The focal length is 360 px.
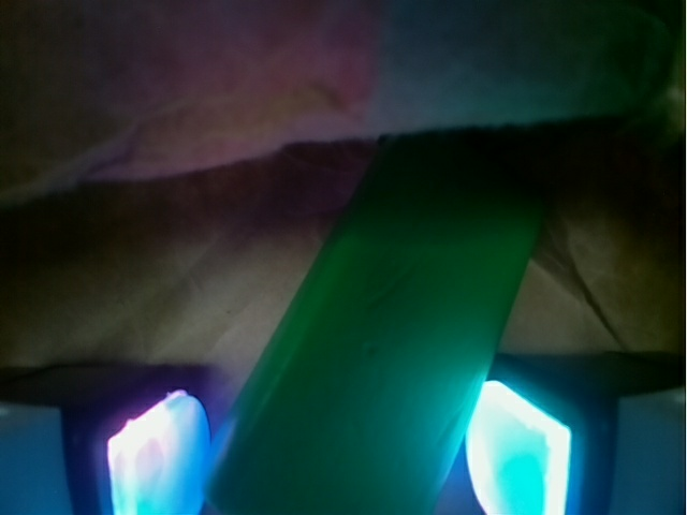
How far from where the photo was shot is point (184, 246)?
0.066m

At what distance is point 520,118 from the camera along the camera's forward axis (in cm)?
6.1

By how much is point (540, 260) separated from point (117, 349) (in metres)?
0.083

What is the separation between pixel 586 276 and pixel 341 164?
0.051 m

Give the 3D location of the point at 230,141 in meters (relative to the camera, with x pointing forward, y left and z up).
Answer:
(0.065, 0.018, 0.022)

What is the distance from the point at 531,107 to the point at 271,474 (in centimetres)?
7.3

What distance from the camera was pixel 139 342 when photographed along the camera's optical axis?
65 millimetres

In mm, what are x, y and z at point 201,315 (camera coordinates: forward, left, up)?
(65, 23, -10)

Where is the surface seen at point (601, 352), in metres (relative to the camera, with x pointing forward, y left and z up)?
(0.066, -0.054, -0.018)

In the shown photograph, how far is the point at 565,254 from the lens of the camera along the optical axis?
65mm

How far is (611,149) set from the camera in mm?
59

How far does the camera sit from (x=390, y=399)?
5.0 centimetres

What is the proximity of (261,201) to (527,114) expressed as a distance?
5.1cm

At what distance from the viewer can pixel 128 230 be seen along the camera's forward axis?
2.56 inches

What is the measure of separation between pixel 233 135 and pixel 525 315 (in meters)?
0.065

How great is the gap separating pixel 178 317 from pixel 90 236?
0.023 m

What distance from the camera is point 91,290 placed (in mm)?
64

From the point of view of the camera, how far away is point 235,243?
0.066 meters
